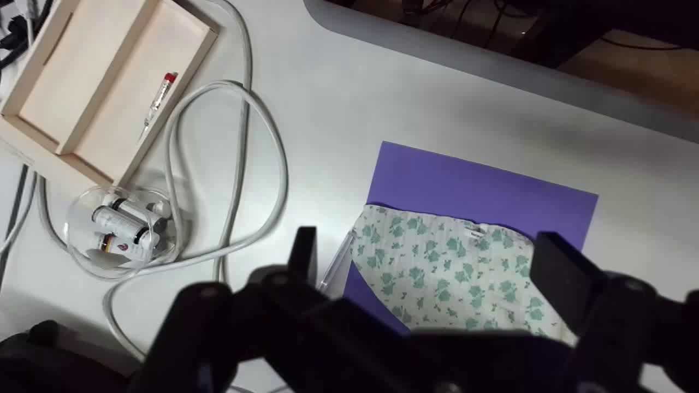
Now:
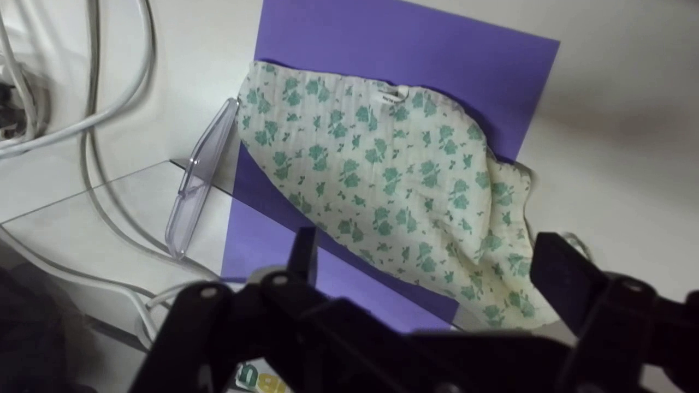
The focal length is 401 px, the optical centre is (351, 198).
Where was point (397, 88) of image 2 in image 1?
[479, 226]
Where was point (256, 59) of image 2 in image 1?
[370, 202]
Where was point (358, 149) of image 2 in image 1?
[449, 271]
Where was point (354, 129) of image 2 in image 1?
[445, 255]
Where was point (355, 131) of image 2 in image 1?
[446, 257]
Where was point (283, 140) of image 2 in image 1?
[389, 263]
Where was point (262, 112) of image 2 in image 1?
[374, 242]
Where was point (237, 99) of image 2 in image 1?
[352, 231]
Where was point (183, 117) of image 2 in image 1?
hidden
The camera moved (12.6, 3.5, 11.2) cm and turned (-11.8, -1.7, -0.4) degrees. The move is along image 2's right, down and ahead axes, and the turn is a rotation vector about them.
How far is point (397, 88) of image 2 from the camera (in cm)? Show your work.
Same point in image 1: (479, 226)
Lens distortion: small
With the camera's turn undone = (479, 226) rotated by (11.8, 1.7, 0.4) degrees = (493, 144)
Shift in x = 493 - 397 = 96 px
Pixels from centre = 493 - 351 = 142 px
Depth = (focal length * move right - pixels from centre * move ahead) / shift = (401 * 12.6 - 142 * 11.2) / 96 = (5052.6 - 1590.4) / 96 = 3462.2 / 96 = 36.1 cm
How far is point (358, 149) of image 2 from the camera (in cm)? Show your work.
Same point in image 1: (449, 271)
Lens distortion: small
With the camera's turn undone = (449, 271) rotated by (11.8, 1.7, 0.4) degrees = (460, 189)
Shift in x = 460 - 358 = 102 px
Pixels from centre = 460 - 351 = 109 px
Depth = (focal length * move right - pixels from centre * move ahead) / shift = (401 * 12.6 - 109 * 11.2) / 102 = (5052.6 - 1220.8) / 102 = 3831.8 / 102 = 37.6 cm
